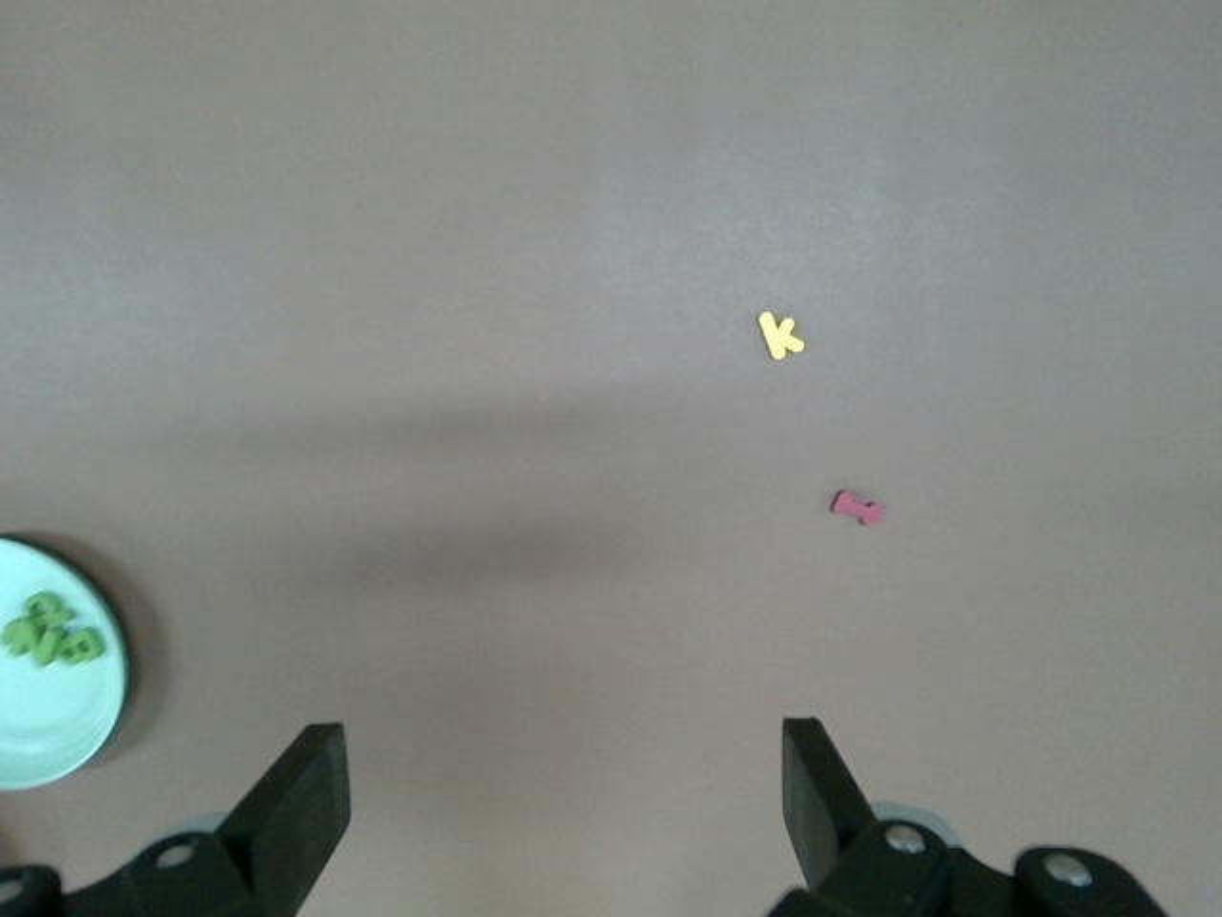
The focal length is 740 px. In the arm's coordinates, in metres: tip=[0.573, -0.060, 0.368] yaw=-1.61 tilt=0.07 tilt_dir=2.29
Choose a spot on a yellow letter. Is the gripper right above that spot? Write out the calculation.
Yellow letter: pixel (781, 337)
Spot straight below the gripper: (620, 459)
Offset right in the image ≈ 0.113 m
Offset up in the image ≈ 0.085 m
Image right, in the arm's axes = (cos(yaw), sin(yaw)) = (cos(-1.61), sin(-1.61)) = (-0.039, -0.999)
Image up, in the arm's axes = (-sin(yaw), cos(yaw)) = (0.999, -0.039)
Move = offset right × image right + offset up × image up = 0.113 × (-0.039, -0.999) + 0.085 × (0.999, -0.039) = (0.081, -0.116) m
Goal = tip + move = (0.573, -0.060) + (0.081, -0.116) = (0.654, -0.176) m
Length of the move = √(0.081² + (-0.116)²) = 0.141 m
Lined up (within 0.02 m)? 0.141 ≥ 0.02, so no
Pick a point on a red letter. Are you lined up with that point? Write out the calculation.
Red letter: pixel (858, 509)
Spot straight below the gripper: (620, 459)
Offset right in the image ≈ 0.170 m
Offset up in the image ≈ -0.036 m
Image right, in the arm's axes = (cos(yaw), sin(yaw)) = (cos(-1.61), sin(-1.61)) = (-0.039, -0.999)
Image up, in the arm's axes = (-sin(yaw), cos(yaw)) = (0.999, -0.039)
Move = offset right × image right + offset up × image up = 0.170 × (-0.039, -0.999) + (-0.036) × (0.999, -0.039) = (-0.043, -0.168) m
Goal = tip + move = (0.573, -0.060) + (-0.043, -0.168) = (0.530, -0.228) m
Length of the move = √((-0.043)² + (-0.168)²) = 0.173 m
Lined up (within 0.02 m)? 0.173 ≥ 0.02, so no
